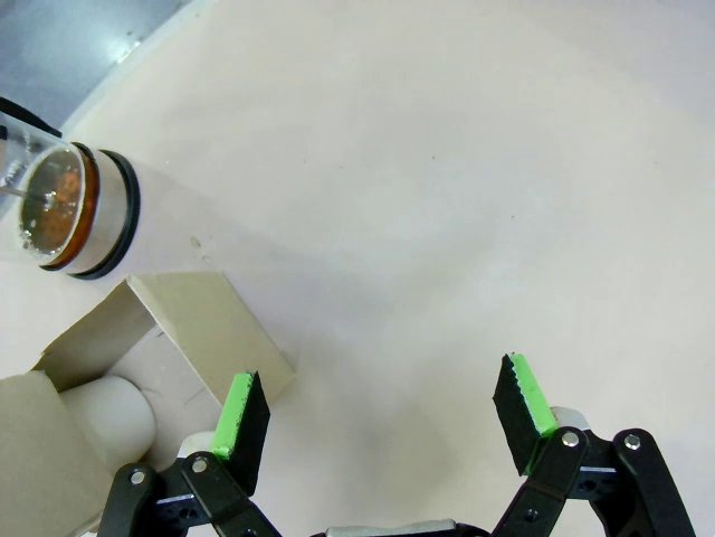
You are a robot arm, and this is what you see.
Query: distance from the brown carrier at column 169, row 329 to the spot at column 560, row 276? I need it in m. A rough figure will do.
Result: 0.21 m
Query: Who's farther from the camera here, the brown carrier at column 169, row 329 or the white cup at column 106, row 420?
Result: the white cup
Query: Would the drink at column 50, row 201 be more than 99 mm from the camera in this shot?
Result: yes
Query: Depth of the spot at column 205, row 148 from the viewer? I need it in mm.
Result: 262 mm
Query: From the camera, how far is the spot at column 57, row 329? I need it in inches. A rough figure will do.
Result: 11 in
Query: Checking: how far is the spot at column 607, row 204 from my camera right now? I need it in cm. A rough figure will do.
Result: 22 cm
